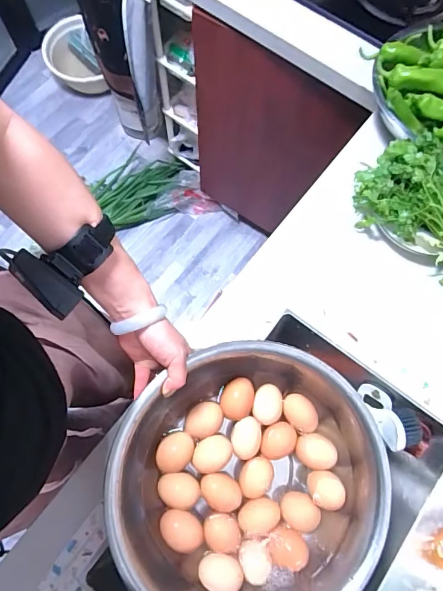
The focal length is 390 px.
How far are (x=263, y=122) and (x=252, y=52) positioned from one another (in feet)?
0.65

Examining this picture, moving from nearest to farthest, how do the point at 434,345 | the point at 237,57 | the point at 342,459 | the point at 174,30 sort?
the point at 342,459, the point at 434,345, the point at 237,57, the point at 174,30

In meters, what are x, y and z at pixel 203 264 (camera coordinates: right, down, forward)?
(-0.067, -0.110, 1.415)

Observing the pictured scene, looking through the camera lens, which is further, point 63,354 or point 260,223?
point 260,223

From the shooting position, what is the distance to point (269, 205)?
4.366ft

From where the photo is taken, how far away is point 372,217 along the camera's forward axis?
24.23 inches

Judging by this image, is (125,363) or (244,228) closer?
(125,363)

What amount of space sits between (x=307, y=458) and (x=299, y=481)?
0.05m

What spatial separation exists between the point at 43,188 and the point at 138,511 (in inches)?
16.46

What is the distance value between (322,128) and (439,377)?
1.943ft

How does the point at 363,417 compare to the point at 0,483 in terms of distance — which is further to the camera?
the point at 363,417

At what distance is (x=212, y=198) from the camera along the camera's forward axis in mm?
1459

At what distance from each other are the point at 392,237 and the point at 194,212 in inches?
37.47

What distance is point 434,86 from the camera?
0.63m

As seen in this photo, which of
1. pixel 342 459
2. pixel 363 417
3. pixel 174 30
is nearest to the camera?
pixel 363 417

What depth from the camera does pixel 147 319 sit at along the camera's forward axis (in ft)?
1.35

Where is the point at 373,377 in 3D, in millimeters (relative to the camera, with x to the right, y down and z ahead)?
(227, 124, 569)

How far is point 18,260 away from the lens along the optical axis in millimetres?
355

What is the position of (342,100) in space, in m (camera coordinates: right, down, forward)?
(0.239, -0.383, 0.783)

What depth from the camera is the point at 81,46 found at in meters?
1.56

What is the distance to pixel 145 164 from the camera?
154.2 centimetres

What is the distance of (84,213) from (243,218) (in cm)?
115.3

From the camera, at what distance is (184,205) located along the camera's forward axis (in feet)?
4.80
